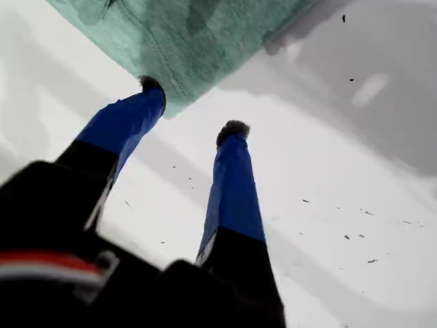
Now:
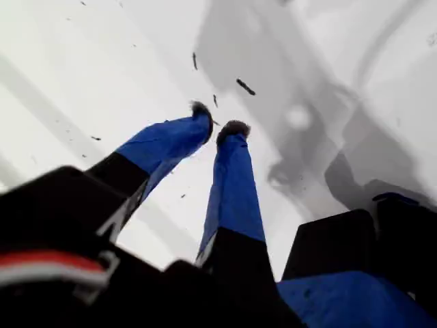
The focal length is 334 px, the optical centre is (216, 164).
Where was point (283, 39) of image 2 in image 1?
out of view
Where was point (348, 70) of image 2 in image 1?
out of view
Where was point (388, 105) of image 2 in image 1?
out of view
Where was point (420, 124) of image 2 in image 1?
out of view
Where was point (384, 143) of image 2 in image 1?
out of view
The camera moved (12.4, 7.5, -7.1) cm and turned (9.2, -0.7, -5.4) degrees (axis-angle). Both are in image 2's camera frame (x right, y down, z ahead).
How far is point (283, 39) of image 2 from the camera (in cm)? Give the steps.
Same point in image 1: out of view, so can't triangulate
Depth by eye ≈ 18.4 cm
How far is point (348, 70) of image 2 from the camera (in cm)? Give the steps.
Same point in image 1: out of view, so can't triangulate
Depth by eye ≈ 18.1 cm
